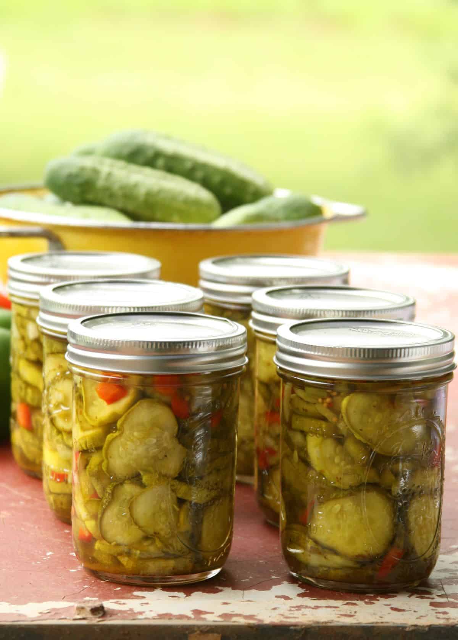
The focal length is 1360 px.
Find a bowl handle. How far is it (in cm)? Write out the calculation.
Pixel: (339, 209)
Endpoints: (312, 199), (366, 215)
Span in pixels = sqrt((366 - 312)^2 + (215 - 199)^2) = 56 px
True span: about 4.7 cm
Depth = focal length * true span / span in pixels = 1360 * 4.7 / 56 = 114.1 cm
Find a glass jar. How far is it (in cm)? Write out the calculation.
Pixel: (155, 443)
Endpoints: (149, 584), (159, 313)
Span in pixels = sqrt((159 - 149)^2 + (584 - 313)^2) = 271 px
True span: about 13.0 cm
Depth = focal length * true span / span in pixels = 1360 * 13.0 / 271 = 65.2 cm
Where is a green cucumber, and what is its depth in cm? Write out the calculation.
Pixel: (131, 189)
Endpoints: (46, 171), (219, 209)
Span in pixels = sqrt((219 - 46)^2 + (209 - 171)^2) = 177 px
True span: about 14.2 cm
Depth = focal length * true span / span in pixels = 1360 * 14.2 / 177 = 109.1 cm
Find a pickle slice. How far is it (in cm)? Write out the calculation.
Pixel: (355, 524)
Endpoints: (310, 528), (393, 521)
Span in pixels = sqrt((393 - 310)^2 + (528 - 521)^2) = 83 px
True span: about 3.9 cm
Depth = focal length * true span / span in pixels = 1360 * 3.9 / 83 = 63.9 cm
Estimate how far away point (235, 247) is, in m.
0.98
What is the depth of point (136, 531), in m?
0.64
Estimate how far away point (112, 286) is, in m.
0.79
